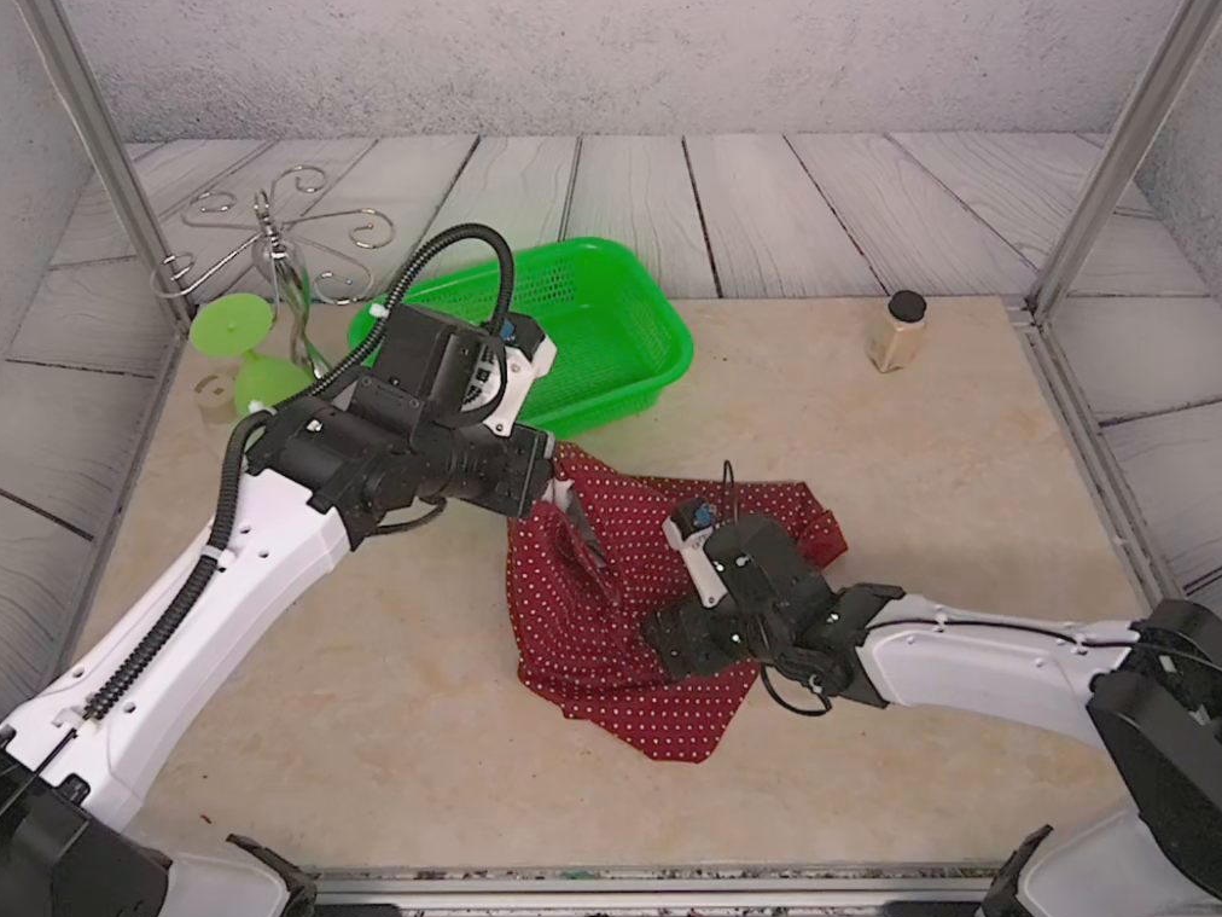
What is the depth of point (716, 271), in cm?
123.9
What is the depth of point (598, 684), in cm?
88.1
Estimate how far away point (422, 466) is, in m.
0.562
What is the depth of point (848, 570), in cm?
97.1
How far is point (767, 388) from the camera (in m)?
1.149
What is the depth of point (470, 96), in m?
1.046
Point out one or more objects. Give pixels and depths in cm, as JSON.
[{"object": "small spice jar black lid", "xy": [892, 350], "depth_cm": 112.4}, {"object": "small clear glass cup", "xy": [216, 402], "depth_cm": 99.9}]
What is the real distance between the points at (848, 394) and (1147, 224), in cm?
38.9
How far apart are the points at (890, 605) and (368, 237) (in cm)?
60.1
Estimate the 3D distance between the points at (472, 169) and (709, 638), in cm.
62.4
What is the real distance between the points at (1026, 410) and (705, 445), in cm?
40.3
